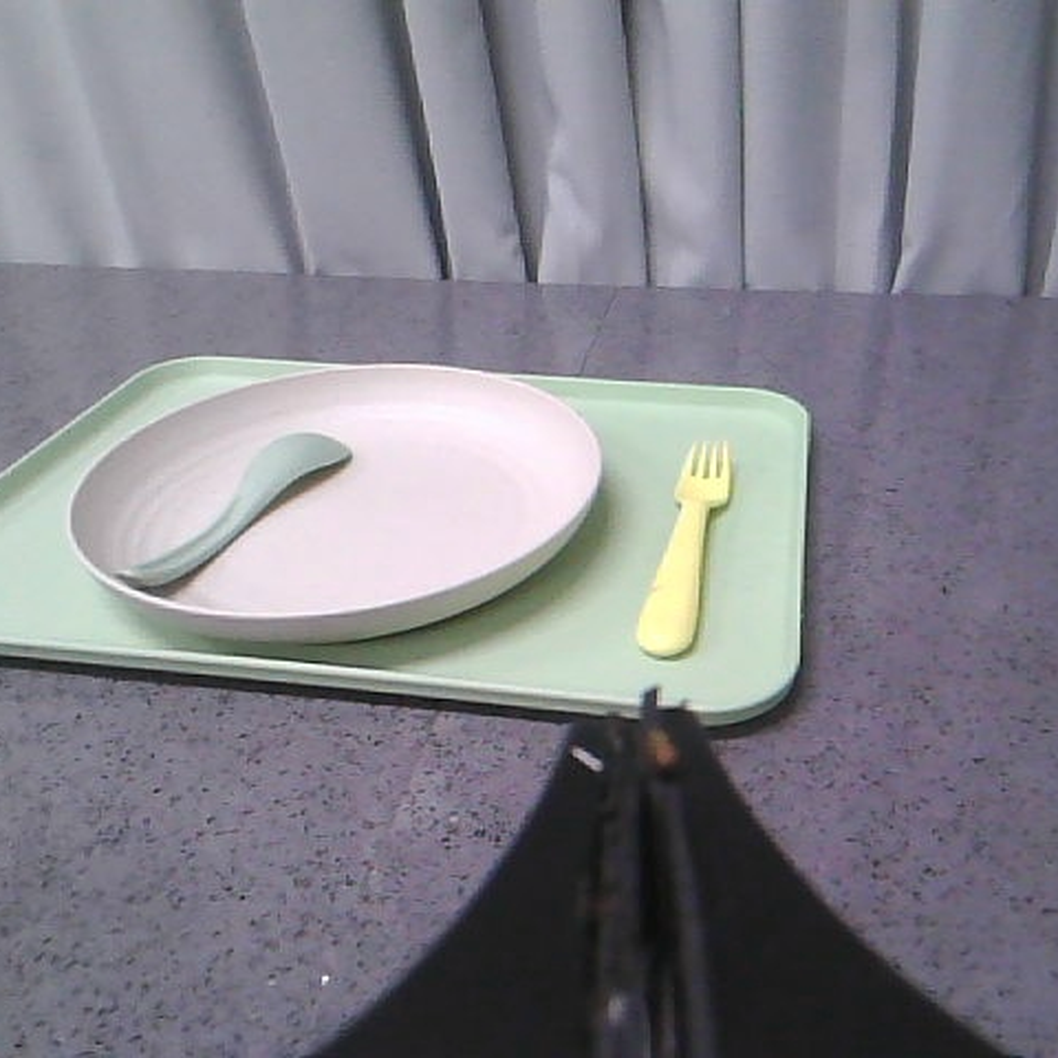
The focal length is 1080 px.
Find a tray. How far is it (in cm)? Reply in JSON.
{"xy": [7, 589], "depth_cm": 45.5}
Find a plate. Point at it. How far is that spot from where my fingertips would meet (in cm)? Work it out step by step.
Where the fingertips would meet: pixel (642, 801), depth ≈ 11.7 cm
Plate: pixel (468, 486), depth ≈ 52.1 cm
Forward = object depth - fingertip depth = 52.1 - 11.7 = 40.4 cm
Right of the fingertips ≈ -7.3 cm
Down from the fingertips ≈ -4.0 cm
Total distance = sqrt(forward^2 + right^2 + down^2) = sqrt(40.4^2 + (-7.3)^2 + (-4.0)^2) = 41.2 cm
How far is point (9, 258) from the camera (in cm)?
85.4
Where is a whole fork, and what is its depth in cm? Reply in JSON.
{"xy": [668, 622], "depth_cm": 41.5}
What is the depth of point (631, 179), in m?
0.757
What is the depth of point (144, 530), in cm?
47.9
